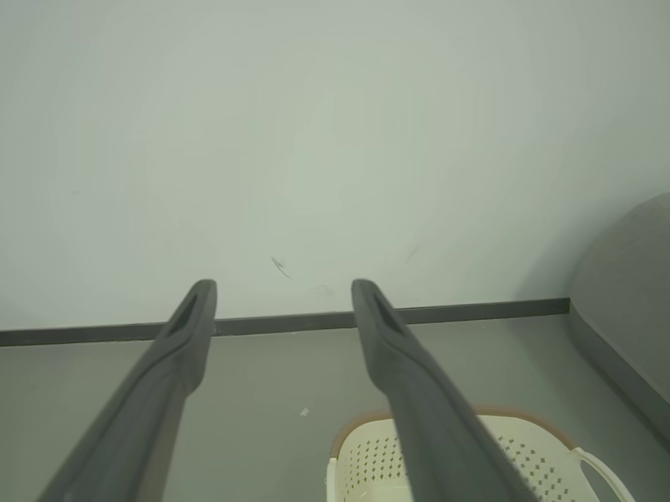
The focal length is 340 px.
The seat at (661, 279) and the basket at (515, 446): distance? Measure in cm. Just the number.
30.5
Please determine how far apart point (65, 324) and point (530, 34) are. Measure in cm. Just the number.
94.5
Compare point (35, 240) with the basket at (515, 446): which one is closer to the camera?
basket at (515, 446)
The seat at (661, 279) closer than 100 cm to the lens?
yes
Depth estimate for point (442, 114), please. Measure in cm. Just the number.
50.8
